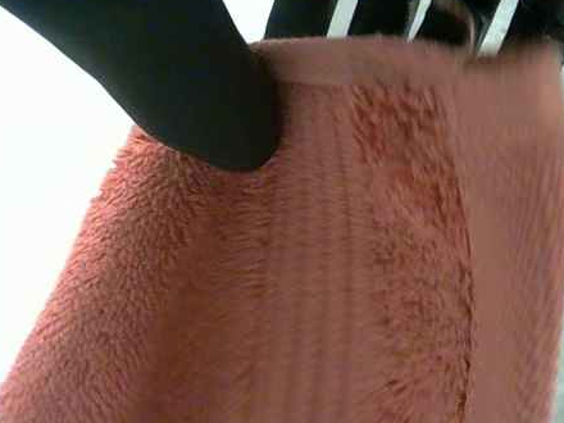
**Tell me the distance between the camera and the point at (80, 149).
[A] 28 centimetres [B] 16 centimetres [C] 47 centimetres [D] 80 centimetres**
D

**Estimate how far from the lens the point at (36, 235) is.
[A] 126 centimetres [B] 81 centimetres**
B

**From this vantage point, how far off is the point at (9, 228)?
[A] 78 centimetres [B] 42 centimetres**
A

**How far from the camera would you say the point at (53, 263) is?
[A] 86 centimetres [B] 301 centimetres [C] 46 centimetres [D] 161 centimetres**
A

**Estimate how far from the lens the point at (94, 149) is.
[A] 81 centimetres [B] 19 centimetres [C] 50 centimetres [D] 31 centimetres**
A

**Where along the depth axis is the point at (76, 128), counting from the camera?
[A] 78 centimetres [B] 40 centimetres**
A

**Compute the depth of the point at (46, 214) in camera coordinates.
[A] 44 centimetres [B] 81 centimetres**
B

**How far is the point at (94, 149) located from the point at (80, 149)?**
2 centimetres

